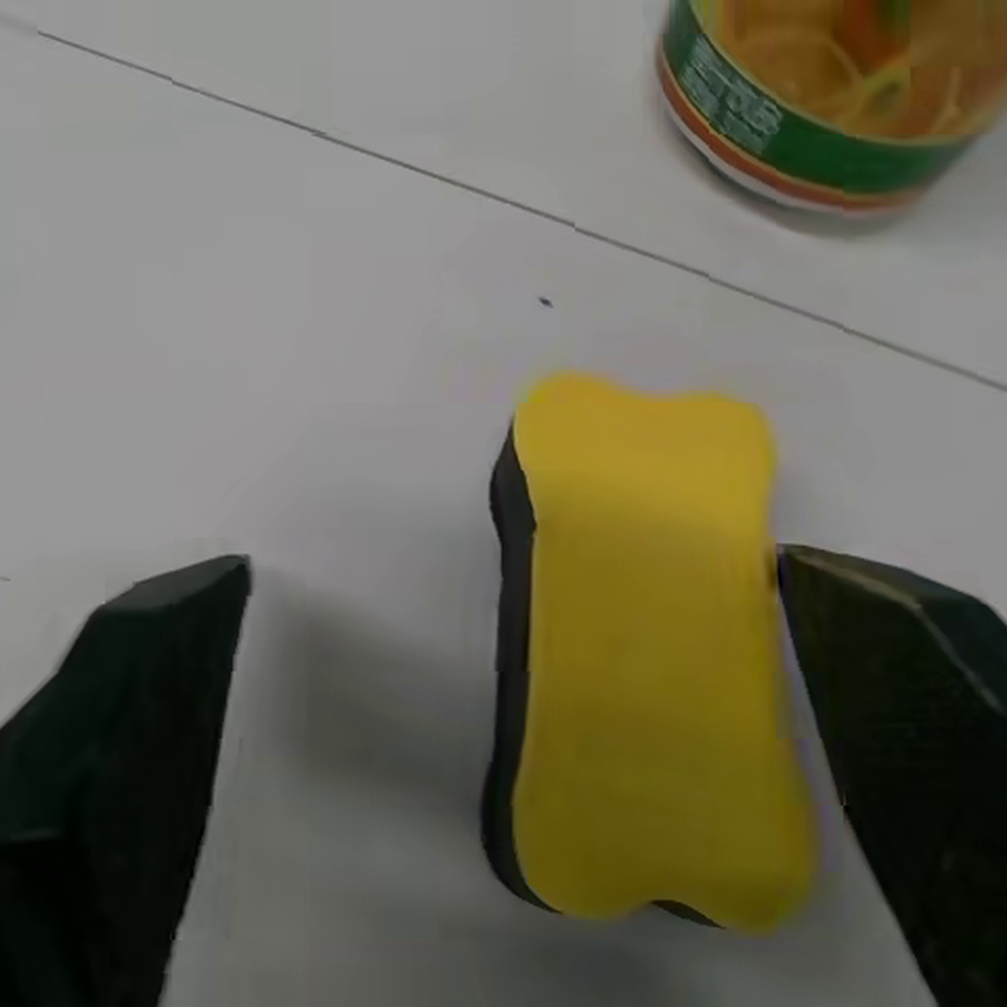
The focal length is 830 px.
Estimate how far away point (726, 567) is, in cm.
10.6
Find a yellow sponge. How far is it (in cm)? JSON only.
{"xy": [643, 781], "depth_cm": 9.4}
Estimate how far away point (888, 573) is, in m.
0.084
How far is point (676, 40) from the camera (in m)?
0.155
